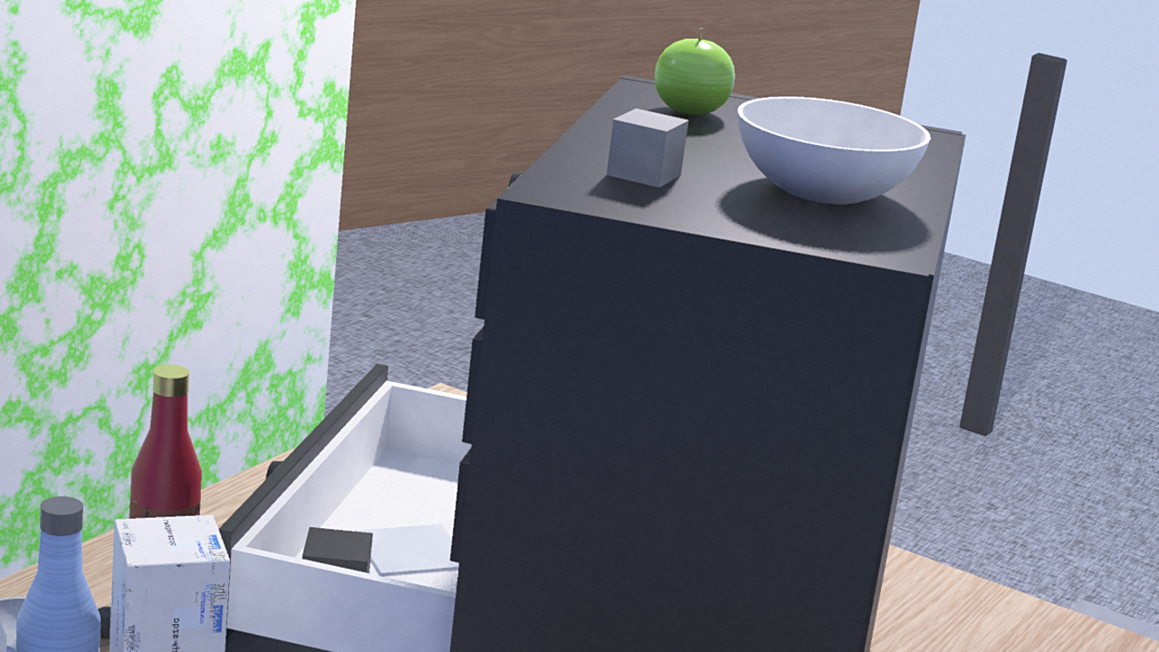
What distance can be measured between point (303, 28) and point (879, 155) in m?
0.993

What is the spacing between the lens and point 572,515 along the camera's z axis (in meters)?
1.447

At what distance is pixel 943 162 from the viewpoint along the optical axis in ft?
5.284

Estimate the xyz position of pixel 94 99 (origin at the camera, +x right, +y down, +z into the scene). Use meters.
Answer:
(-0.476, -0.223, 1.994)

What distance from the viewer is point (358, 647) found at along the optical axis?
5.072 ft

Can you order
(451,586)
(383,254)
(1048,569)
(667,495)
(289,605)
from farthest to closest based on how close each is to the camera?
(383,254) > (1048,569) > (451,586) > (289,605) > (667,495)

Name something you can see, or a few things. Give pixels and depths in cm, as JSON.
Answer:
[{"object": "bowl", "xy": [825, 163], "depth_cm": 141.7}, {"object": "cube", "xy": [646, 148], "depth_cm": 144.9}]

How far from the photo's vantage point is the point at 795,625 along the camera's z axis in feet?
4.705

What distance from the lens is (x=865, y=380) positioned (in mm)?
1364

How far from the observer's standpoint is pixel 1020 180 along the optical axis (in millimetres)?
4566

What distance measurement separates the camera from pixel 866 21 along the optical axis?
6.700m

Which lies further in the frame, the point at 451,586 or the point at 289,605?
the point at 451,586

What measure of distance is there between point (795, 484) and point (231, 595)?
0.456m

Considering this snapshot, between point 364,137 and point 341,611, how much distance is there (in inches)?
162.53

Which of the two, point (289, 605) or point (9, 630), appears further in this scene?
point (9, 630)

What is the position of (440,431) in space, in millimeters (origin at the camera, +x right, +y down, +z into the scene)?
(-129, 98, 1883)

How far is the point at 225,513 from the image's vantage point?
1985 mm

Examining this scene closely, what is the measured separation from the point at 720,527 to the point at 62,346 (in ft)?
2.935
